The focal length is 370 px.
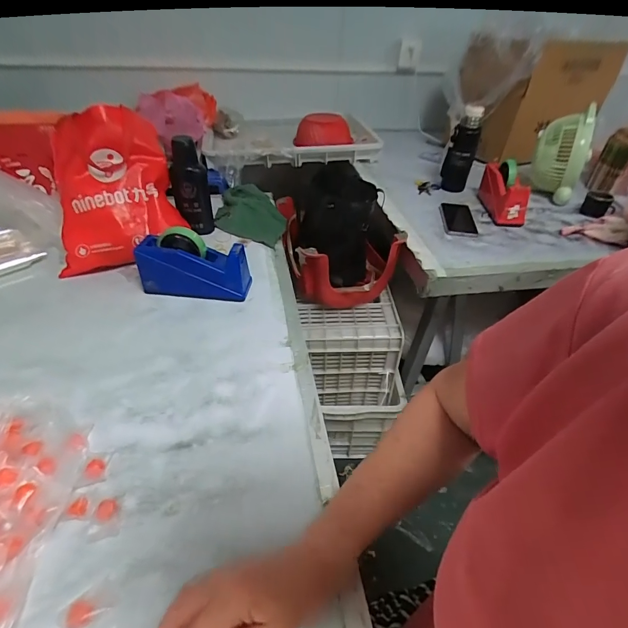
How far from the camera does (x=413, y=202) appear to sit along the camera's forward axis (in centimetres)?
104.8

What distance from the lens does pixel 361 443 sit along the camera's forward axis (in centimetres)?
111.2

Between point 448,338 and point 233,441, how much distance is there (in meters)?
0.786

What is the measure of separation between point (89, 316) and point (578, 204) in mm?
1303

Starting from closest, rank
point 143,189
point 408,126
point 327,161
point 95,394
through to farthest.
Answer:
point 95,394, point 143,189, point 327,161, point 408,126

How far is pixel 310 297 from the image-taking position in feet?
3.035

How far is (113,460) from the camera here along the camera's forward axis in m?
0.468

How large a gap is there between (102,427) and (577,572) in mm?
526

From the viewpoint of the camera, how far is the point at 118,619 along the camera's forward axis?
349mm

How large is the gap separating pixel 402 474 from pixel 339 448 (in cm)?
80.3

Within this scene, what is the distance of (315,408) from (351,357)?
1.247 ft

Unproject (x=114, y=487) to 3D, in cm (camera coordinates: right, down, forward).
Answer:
(-24.1, 21.0, 45.0)

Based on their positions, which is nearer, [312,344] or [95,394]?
[95,394]

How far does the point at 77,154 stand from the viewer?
75.3 centimetres

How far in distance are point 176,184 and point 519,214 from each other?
2.817ft

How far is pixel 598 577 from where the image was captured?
0.556 ft

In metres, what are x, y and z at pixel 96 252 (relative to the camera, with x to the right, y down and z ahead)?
(-0.443, -0.125, 0.760)

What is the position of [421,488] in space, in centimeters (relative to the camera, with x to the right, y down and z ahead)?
(10.8, 17.6, 37.4)

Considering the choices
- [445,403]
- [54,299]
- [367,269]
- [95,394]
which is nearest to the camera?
[445,403]

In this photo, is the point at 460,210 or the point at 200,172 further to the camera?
the point at 460,210

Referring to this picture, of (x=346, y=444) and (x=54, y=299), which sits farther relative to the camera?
(x=346, y=444)

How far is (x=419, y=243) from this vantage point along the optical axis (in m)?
0.862

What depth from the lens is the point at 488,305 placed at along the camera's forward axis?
3.503ft
